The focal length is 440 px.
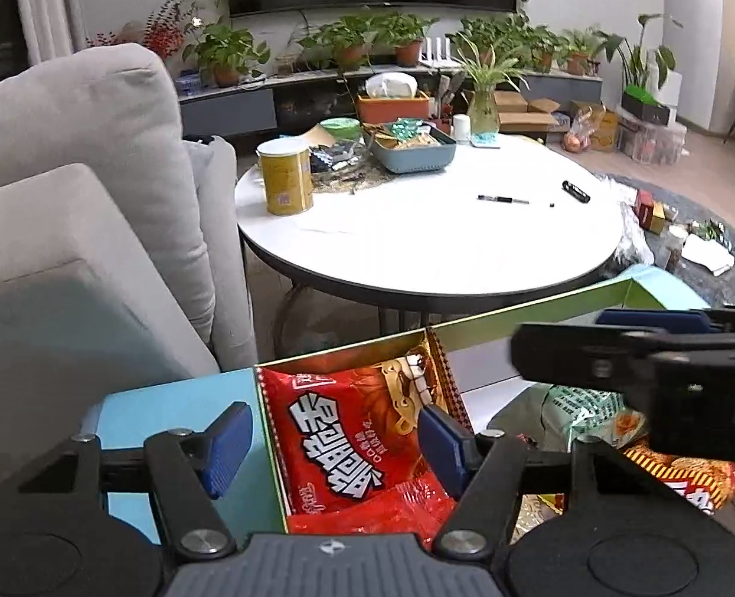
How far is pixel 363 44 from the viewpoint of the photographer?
1.924m

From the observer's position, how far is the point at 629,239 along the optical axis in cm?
73.0

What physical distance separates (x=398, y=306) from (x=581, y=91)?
2.438m

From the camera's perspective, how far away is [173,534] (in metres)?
0.058

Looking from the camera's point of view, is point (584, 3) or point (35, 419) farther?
point (584, 3)

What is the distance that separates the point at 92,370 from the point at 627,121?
2762mm

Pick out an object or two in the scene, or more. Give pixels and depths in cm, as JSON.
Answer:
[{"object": "yellow can", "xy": [286, 178], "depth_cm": 69.1}, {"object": "blue tray", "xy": [412, 156], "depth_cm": 82.8}, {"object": "red snack bag", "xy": [350, 446], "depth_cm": 21.3}, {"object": "grey sofa", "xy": [38, 199], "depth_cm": 19.7}, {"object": "green packet", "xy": [581, 411], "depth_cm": 20.0}, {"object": "orange packet", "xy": [687, 470], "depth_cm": 17.3}]

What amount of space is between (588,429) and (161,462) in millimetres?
195

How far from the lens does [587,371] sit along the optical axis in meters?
0.111

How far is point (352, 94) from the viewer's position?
199.4 centimetres

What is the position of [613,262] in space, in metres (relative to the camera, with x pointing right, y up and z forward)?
(0.447, 0.067, 0.713)

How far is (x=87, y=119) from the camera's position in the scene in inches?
9.55

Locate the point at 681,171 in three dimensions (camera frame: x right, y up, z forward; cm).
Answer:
(199.1, 79.9, 218.3)

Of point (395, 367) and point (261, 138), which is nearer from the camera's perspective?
point (395, 367)

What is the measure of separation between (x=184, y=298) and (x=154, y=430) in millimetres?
194

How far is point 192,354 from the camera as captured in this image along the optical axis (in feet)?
1.401

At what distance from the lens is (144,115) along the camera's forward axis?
275 mm

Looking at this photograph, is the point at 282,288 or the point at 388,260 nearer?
the point at 388,260
